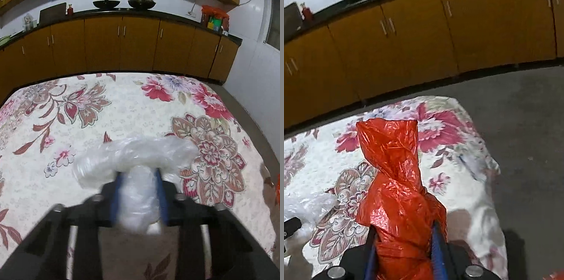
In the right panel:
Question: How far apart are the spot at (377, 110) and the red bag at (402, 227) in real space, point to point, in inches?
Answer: 13.1

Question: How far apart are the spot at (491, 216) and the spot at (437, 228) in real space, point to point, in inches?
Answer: 5.1

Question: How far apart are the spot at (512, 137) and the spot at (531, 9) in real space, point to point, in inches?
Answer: 39.6

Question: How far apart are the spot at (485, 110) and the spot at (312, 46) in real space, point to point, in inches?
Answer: 49.1

